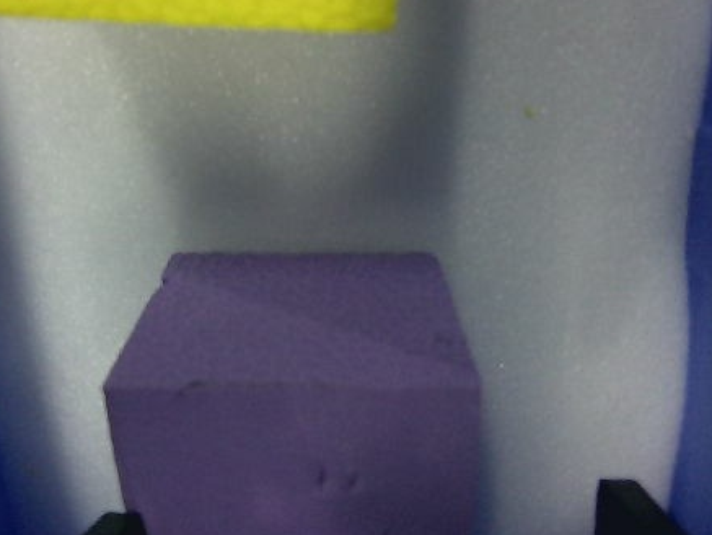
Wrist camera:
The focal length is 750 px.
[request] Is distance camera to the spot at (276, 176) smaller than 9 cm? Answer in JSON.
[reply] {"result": false}
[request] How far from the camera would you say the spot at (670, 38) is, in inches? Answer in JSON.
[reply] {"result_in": 6.3}
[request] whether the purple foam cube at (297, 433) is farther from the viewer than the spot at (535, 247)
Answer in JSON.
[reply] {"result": false}
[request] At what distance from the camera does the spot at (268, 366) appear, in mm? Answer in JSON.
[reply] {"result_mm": 129}
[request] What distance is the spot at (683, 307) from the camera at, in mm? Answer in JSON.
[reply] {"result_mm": 184}
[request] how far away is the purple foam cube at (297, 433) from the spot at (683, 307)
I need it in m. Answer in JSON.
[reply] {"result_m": 0.105}
